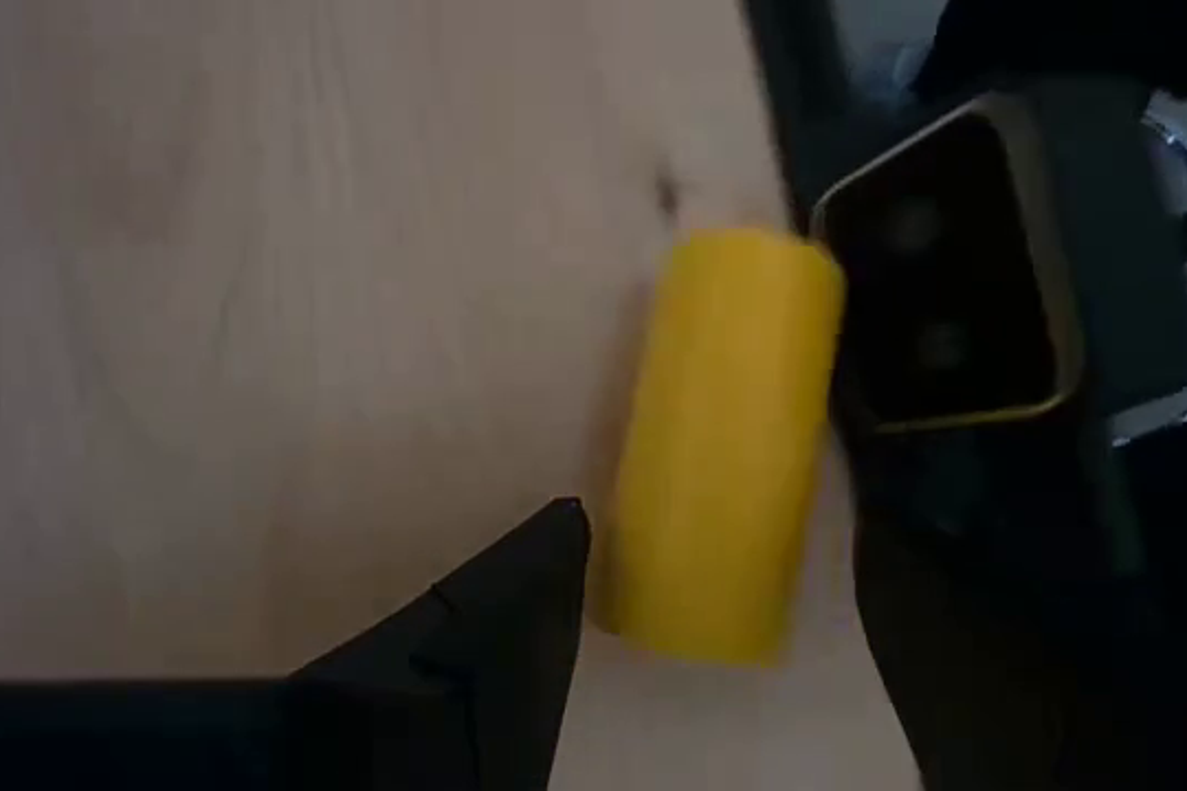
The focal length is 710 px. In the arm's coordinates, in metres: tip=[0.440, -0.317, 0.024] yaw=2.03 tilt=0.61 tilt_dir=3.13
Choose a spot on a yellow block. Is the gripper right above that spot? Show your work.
Yellow block: at (715, 480)
Spot straight below the gripper: (726, 525)
Gap right in the image ≈ -0.005 m
Gap up in the image ≈ 0.007 m
Image right, in the arm's axes = (cos(yaw), sin(yaw)) = (cos(2.03), sin(2.03)) = (-0.443, 0.896)
Image up, in the arm's axes = (-sin(yaw), cos(yaw)) = (-0.896, -0.443)
Move = gap right * image right + gap up * image up = -0.005 * (-0.443, 0.896) + 0.007 * (-0.896, -0.443) = (-0.004, -0.008) m
Target = tip + move = (0.440, -0.317) + (-0.004, -0.008) = (0.436, -0.325) m
Distance to move = sqrt((-0.004)^2 + (-0.008)^2) = 0.009 m
Lined up (within 0.02 m)? 0.009 < 0.02, so yes
